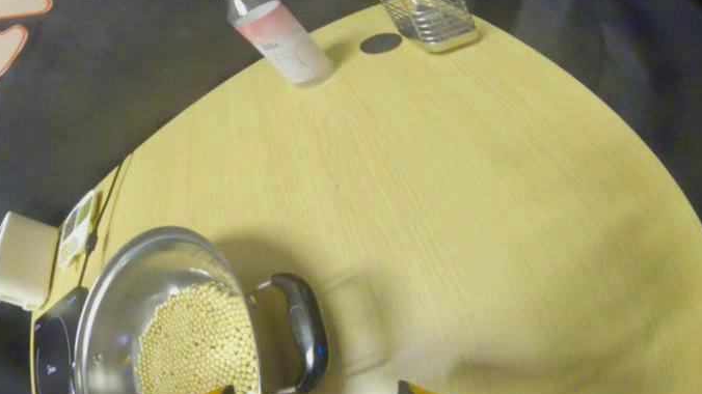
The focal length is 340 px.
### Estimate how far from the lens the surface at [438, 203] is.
It's roughly 243 mm from the lens.

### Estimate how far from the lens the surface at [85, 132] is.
It's roughly 471 mm from the lens.

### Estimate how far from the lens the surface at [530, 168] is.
It's roughly 226 mm from the lens.

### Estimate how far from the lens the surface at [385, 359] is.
It's roughly 196 mm from the lens.

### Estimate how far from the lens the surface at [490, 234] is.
It's roughly 214 mm from the lens.

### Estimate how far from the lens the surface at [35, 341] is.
It's roughly 337 mm from the lens.

